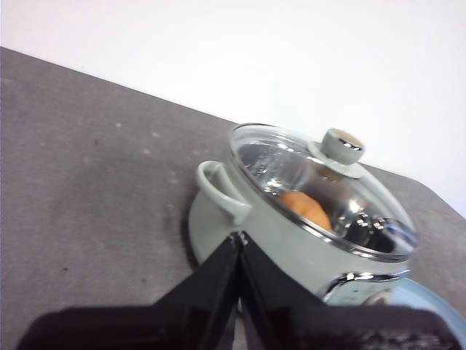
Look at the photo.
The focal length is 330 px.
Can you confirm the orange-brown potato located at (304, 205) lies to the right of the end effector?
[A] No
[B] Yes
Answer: [B] Yes
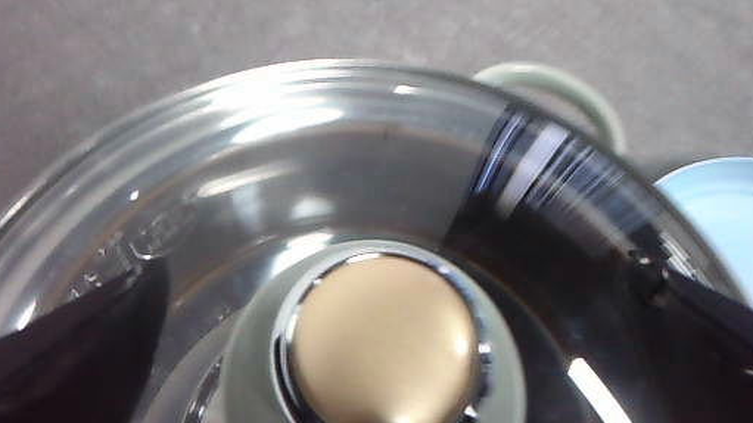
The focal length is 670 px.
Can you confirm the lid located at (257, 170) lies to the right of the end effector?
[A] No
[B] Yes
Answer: [A] No
